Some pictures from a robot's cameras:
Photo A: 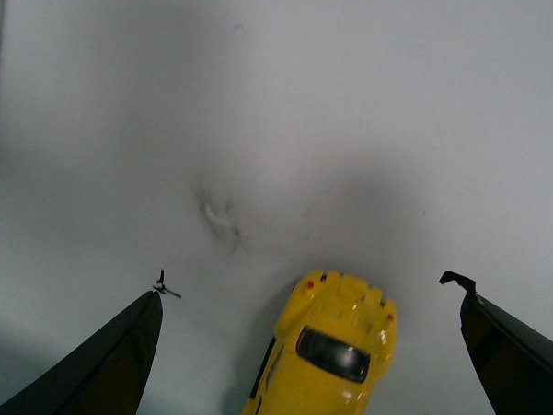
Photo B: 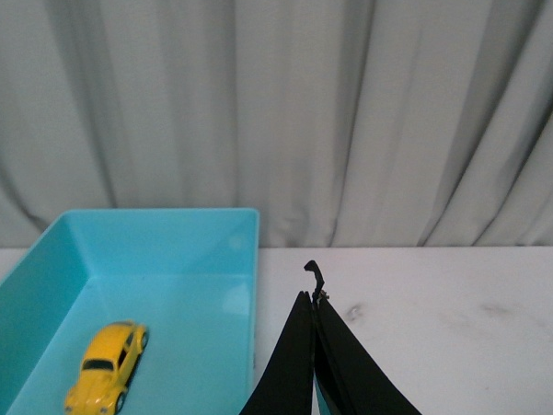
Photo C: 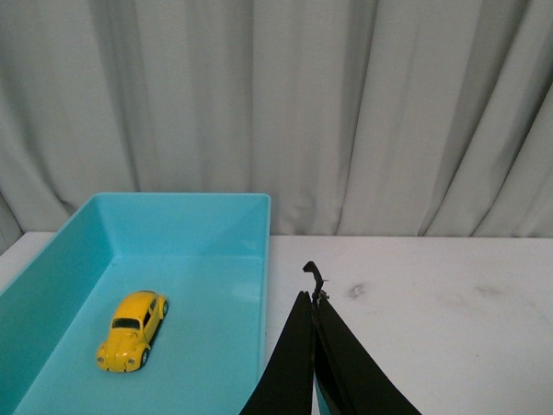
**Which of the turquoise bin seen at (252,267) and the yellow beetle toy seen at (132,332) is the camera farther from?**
That would be the turquoise bin.

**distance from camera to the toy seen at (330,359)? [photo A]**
Its depth is about 0.123 m.

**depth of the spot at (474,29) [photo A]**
Somewhere near 0.129 m.

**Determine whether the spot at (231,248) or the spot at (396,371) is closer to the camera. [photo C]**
Going with the spot at (396,371).

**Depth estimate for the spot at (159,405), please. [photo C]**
About 0.340 m.

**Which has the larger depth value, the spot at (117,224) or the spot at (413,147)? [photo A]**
the spot at (117,224)

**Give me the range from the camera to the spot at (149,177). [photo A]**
Looks like 0.163 m.

